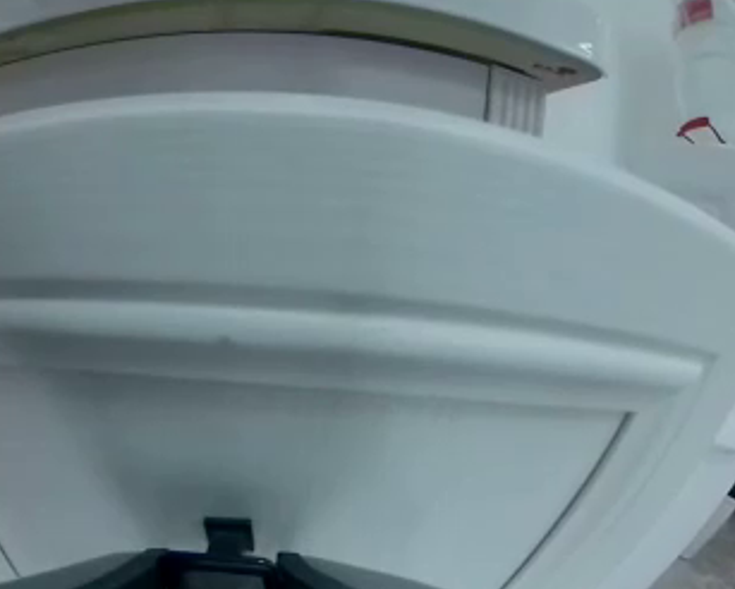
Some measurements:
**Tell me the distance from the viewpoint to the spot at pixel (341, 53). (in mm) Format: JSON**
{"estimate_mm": 224}

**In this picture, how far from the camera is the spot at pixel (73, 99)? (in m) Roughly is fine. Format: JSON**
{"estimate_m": 0.18}

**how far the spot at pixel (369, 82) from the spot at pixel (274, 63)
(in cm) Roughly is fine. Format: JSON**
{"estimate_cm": 6}

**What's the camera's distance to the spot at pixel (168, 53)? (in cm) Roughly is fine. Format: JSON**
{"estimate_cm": 19}

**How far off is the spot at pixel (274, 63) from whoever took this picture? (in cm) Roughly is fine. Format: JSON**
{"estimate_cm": 22}

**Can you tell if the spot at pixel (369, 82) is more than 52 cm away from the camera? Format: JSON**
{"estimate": false}

